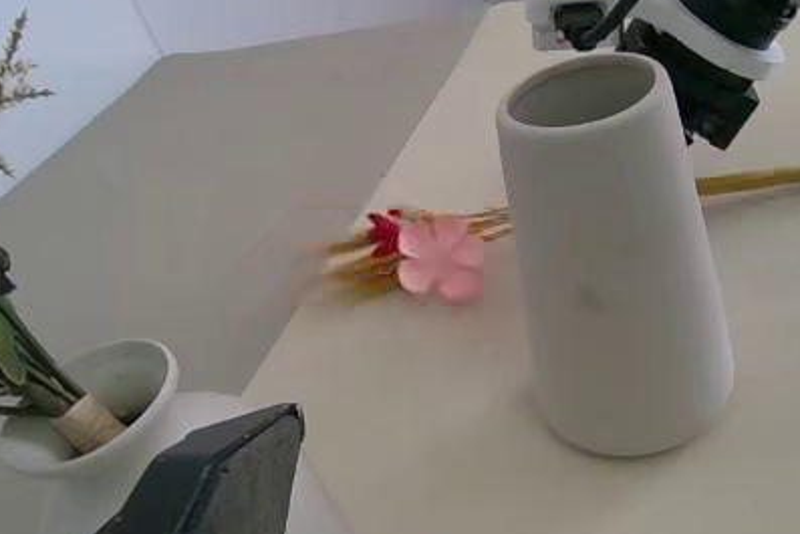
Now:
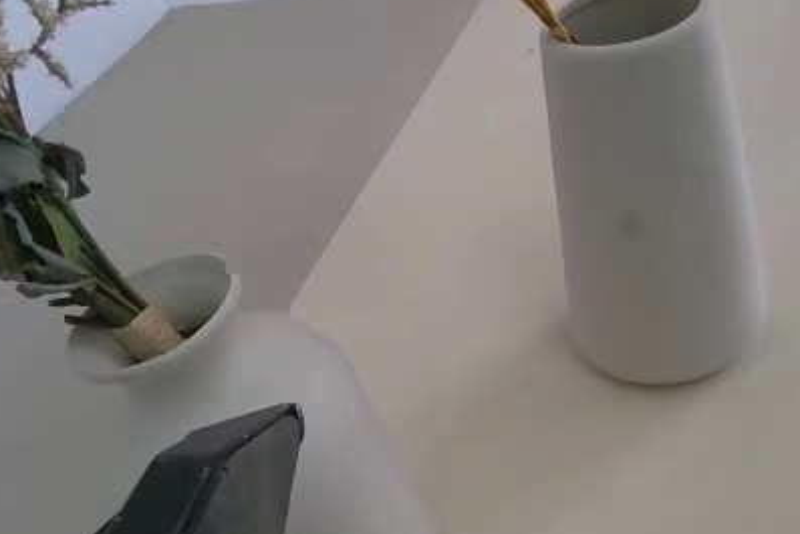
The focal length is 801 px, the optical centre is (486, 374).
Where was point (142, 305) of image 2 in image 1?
[79, 393]
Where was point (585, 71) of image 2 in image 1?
[539, 151]
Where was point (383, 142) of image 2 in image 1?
[363, 195]
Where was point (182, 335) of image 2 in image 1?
[122, 422]
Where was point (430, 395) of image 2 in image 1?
[396, 462]
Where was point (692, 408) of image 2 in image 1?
[659, 480]
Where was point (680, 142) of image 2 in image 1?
[637, 219]
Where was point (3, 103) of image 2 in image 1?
out of view
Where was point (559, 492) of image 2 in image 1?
out of view
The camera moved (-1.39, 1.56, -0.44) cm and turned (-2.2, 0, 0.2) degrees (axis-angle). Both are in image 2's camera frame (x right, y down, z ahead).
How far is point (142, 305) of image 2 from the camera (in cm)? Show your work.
In image 1: (79, 393)
Lens distortion: small
Without the rotation = (79, 393) rotated by (2.2, 0, -0.2) degrees = (79, 364)
Parallax in x = 79 - 142 = -63 px
Pixels from centre = 79 - 486 = -407 px
Depth = (focal length * move right - pixels from centre * move ahead) / parallax = (801 * (-1.39) - (-407) * (-0.44)) / (-63) = (-1113.39 - 179.08) / (-63) = -1292.47 / (-63) = 20.5 cm
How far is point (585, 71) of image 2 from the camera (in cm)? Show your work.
In image 1: (539, 151)
Lens distortion: small
Without the rotation = (539, 151) rotated by (2.2, 0, -0.2) degrees = (539, 117)
Parallax in x = 539 - 585 = -46 px
Pixels from centre = 539 - 486 = 53 px
Depth = (focal length * move right - pixels from centre * move ahead) / parallax = (801 * (-1.39) - 53 * (-0.44)) / (-46) = (-1113.39 - (-23.32)) / (-46) = -1090.07 / (-46) = 23.7 cm
